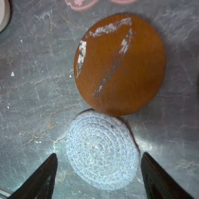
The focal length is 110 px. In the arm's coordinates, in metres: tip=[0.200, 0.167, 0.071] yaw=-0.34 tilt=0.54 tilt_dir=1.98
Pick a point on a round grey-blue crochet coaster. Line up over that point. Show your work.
Round grey-blue crochet coaster: pixel (102, 137)
Going straight down, the gripper lands at: (113, 133)
Offset right in the image ≈ -0.016 m
Offset up in the image ≈ -0.009 m
Image right, in the arm's axes = (cos(yaw), sin(yaw)) = (cos(-0.34), sin(-0.34)) = (0.943, -0.333)
Image up, in the arm's axes = (-sin(yaw), cos(yaw)) = (0.333, 0.943)
Move = offset right × image right + offset up × image up = -0.016 × (0.943, -0.333) + (-0.009) × (0.333, 0.943) = (-0.018, -0.003) m
Goal = tip + move = (0.200, 0.167) + (-0.018, -0.003) = (0.182, 0.164) m
Distance to move = √((-0.018)² + (-0.003)²) = 0.018 m
Already lined up (within 0.02 m)? 0.018 < 0.02, so yes
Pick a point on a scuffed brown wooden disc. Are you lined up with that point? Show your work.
Scuffed brown wooden disc: pixel (120, 66)
Going straight down, the gripper lands at: (113, 133)
Offset right in the image ≈ 0.010 m
Offset up in the image ≈ 0.081 m
Image right, in the arm's axes = (cos(yaw), sin(yaw)) = (cos(-0.34), sin(-0.34)) = (0.943, -0.333)
Image up, in the arm's axes = (-sin(yaw), cos(yaw)) = (0.333, 0.943)
Move = offset right × image right + offset up × image up = 0.010 × (0.943, -0.333) + 0.081 × (0.333, 0.943) = (0.036, 0.073) m
Goal = tip + move = (0.200, 0.167) + (0.036, 0.073) = (0.236, 0.240) m
Distance to move = √(0.036² + 0.073²) = 0.081 m
Lined up (within 0.02 m)? 0.081 ≥ 0.02, so no
